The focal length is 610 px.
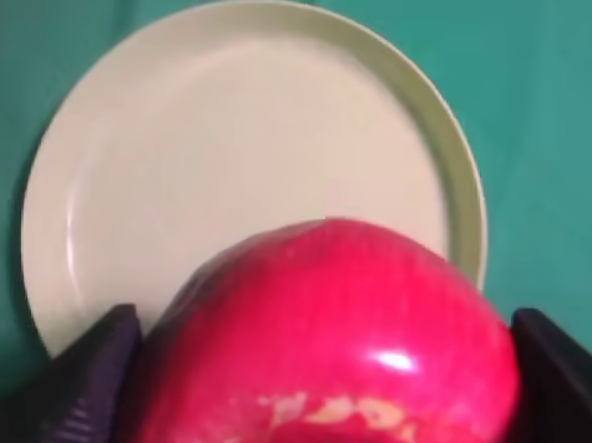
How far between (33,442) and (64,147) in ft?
0.656

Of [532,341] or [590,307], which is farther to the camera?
[590,307]

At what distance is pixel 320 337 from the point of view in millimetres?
86

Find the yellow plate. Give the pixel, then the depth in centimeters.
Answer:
(253, 168), 26.8 centimeters

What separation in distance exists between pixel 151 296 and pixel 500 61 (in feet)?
0.605

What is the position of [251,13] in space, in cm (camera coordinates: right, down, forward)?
(-1.9, -9.0, 26.4)

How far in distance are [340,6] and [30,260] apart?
17.3cm

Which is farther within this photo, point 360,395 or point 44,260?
point 44,260

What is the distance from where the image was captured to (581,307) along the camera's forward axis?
254 millimetres

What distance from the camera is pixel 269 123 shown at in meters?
0.269

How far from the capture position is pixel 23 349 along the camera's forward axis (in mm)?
268

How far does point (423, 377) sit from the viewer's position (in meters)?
0.086

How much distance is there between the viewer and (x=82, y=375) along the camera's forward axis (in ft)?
0.328

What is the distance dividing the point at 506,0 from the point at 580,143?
0.074 meters

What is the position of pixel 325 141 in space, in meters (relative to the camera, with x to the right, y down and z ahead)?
(0.013, -0.035, 0.267)

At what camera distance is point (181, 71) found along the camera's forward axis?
0.271m

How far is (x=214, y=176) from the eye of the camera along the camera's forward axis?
26.8cm
